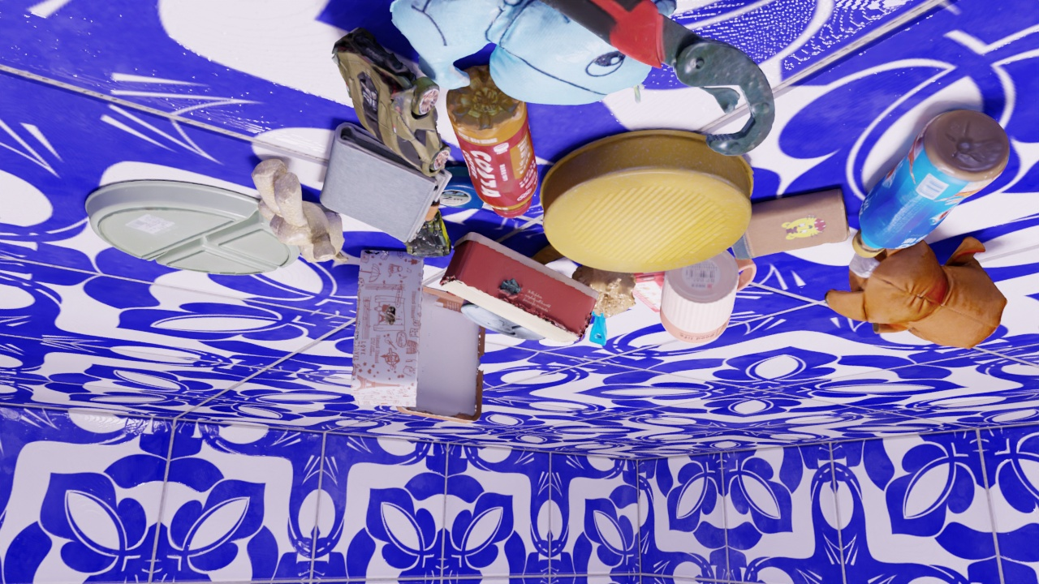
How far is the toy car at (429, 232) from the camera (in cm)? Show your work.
Opposite edges: (436, 210), (436, 257)
True span across the view ≈ 5.0 cm
Apparent span = 257 - 210 = 47 px
Focal length ≈ 740 px
Distance = focal length · true span / apparent span = 740 · 5.0 / 47 = 78.7 cm
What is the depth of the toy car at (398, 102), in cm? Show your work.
Opposite edges: (332, 58), (449, 148)
True span across the view ≈ 10.6 cm
Apparent span = √((449 - 332)² + (148 - 58)²) = 148 px
Distance = focal length · true span / apparent span = 740 · 10.6 / 148 = 53.0 cm
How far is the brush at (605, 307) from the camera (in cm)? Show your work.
Opposite edges: (602, 270), (602, 345)
True span across the view ≈ 9.9 cm
Apparent span = 345 - 270 = 75 px
Distance = focal length · true span / apparent span = 740 · 9.9 / 75 = 97.7 cm
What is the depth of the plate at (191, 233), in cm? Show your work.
Opposite edges: (88, 218), (298, 250)
True span across the view ≈ 23.7 cm
Apparent span = √((298 - 88)² + (250 - 218)²) = 212 px
Distance = focal length · true span / apparent span = 740 · 23.7 / 212 = 82.7 cm
